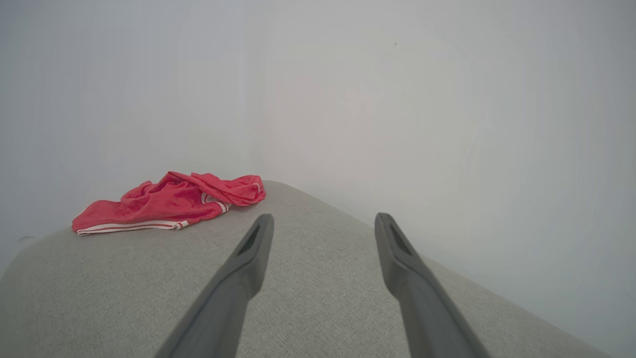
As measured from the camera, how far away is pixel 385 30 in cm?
51.4

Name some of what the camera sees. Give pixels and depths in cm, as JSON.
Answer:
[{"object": "garment", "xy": [167, 202], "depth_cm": 40.1}]

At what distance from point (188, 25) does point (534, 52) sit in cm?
88.8

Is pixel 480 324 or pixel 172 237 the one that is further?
pixel 172 237

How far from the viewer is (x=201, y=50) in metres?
0.821

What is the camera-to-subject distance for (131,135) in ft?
2.513

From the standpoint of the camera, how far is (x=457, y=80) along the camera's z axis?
0.449 m

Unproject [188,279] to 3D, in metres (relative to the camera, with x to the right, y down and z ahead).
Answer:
(-0.162, 0.126, 0.312)

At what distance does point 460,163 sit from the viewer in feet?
1.561

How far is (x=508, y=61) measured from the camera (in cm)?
39.6

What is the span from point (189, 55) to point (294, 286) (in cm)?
82.2

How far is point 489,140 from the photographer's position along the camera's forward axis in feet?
1.435

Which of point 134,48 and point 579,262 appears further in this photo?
point 134,48

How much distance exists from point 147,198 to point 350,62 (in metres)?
0.498

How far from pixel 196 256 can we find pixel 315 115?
1.541 ft

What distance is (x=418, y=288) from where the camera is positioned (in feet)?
0.233

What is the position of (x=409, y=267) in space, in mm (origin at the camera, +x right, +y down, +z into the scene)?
(28, 28, 78)

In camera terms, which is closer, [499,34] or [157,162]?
[499,34]
